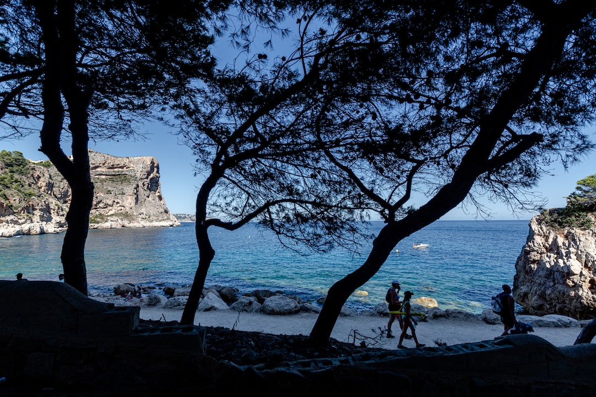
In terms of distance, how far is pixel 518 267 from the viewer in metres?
13.0

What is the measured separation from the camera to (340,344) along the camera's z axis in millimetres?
5594

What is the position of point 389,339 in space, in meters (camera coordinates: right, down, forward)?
(2.19, 3.38, 6.88)

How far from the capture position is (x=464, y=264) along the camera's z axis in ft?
85.3

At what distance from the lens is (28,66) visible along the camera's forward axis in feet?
14.1

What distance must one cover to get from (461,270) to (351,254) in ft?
73.3

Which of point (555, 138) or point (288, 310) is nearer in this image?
point (555, 138)

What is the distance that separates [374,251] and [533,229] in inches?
486

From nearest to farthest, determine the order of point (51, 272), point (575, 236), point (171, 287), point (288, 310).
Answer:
point (288, 310) < point (575, 236) < point (171, 287) < point (51, 272)

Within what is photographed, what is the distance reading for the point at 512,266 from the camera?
84.4ft

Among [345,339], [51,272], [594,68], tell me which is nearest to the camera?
[594,68]

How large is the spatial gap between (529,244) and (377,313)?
315 inches

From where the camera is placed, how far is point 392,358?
2570mm

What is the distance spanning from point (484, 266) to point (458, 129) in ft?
84.7

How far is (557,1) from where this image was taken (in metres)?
3.58

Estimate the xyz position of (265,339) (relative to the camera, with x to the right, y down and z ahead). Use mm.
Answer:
(-586, 2561, 5219)

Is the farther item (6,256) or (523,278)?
(6,256)

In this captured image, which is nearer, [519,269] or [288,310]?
[288,310]

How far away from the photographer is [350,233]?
485cm

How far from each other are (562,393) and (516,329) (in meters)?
3.80

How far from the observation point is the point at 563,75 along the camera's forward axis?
3.98 metres

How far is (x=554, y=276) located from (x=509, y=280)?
31.3ft

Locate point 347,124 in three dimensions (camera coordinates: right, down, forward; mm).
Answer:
(765, -1150, 4449)
